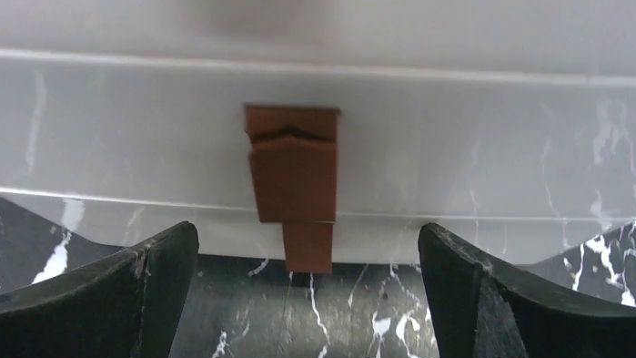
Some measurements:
The brown handle at pixel (293,177) within 2cm of the fingers' ends? (yes/no)
No
